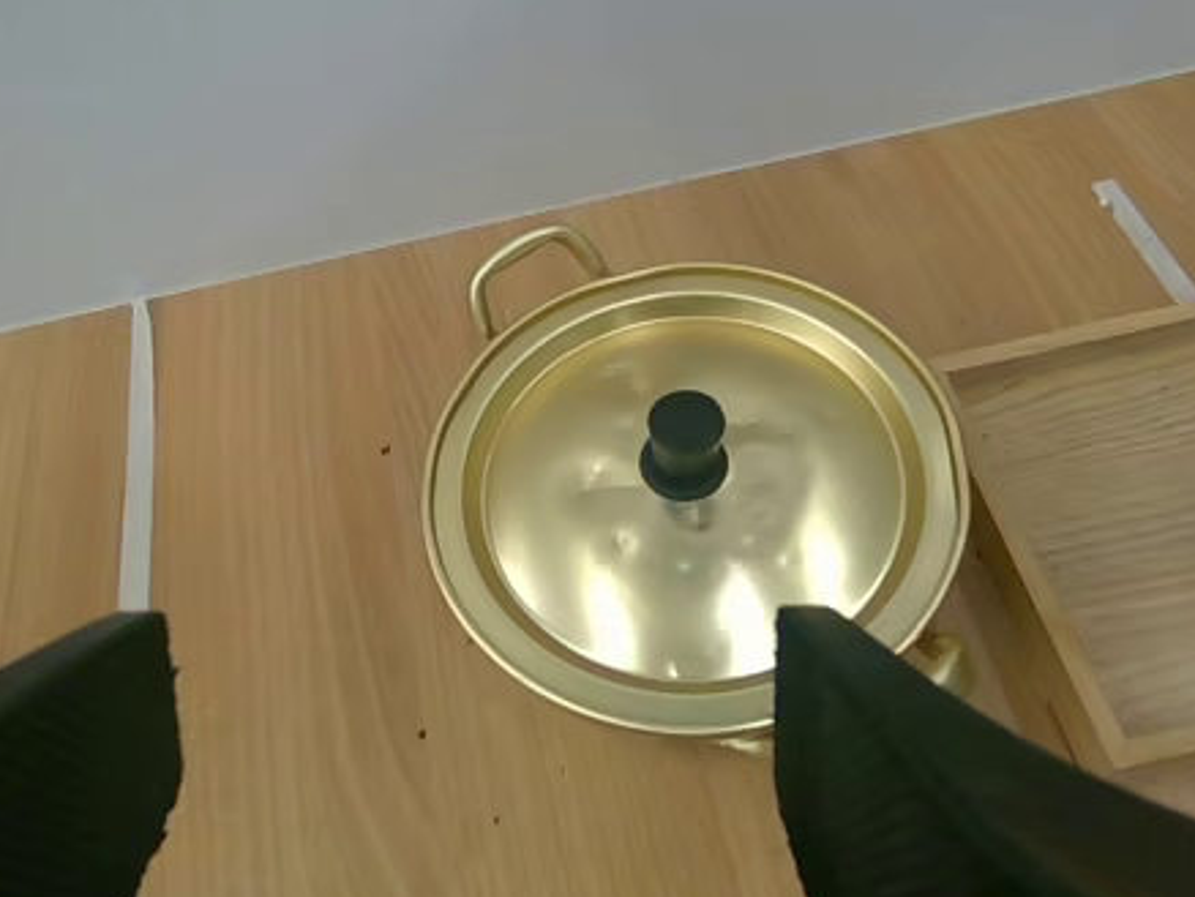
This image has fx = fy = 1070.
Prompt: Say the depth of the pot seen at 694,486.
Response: Depth: 32.7 centimetres.

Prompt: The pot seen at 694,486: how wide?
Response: Something like 16.9 centimetres.

